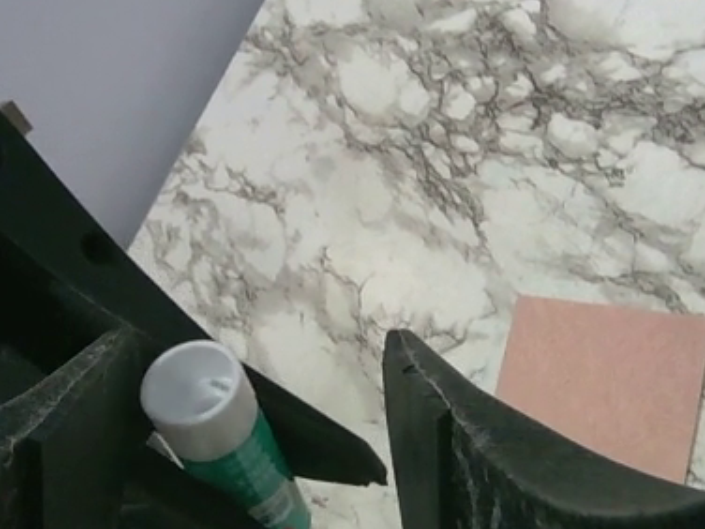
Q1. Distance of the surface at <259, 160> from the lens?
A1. about 0.653 m

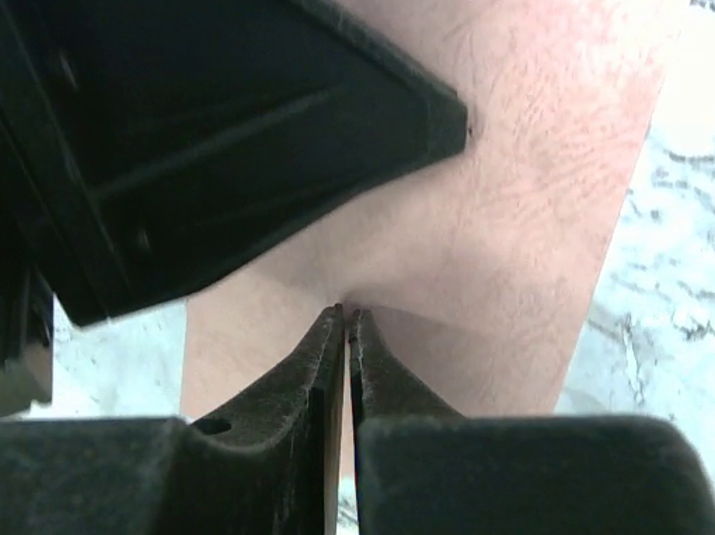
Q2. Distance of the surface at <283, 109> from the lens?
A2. about 0.097 m

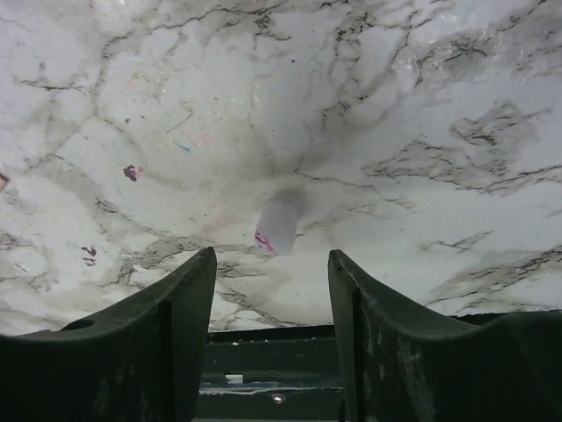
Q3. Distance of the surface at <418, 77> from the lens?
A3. about 0.137 m

